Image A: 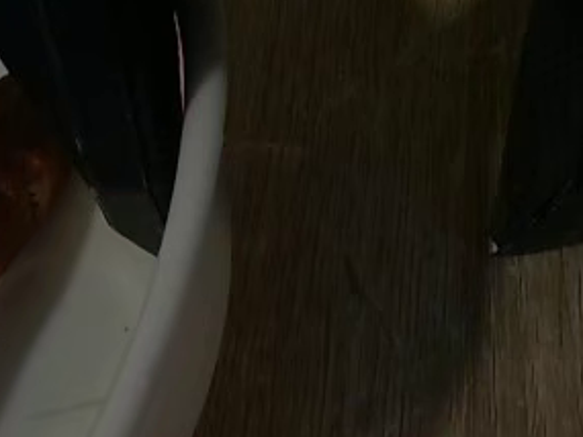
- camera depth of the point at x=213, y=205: 7.8 centimeters
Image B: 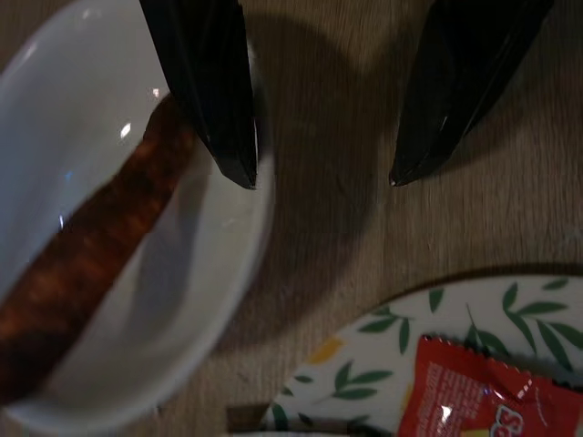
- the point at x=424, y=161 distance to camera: 9.0 centimeters
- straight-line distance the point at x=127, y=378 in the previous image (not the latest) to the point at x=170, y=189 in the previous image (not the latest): 2.6 centimeters
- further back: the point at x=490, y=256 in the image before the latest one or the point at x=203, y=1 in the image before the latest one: The point at x=490, y=256 in the image before the latest one
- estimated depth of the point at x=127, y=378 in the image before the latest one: 6.8 centimeters
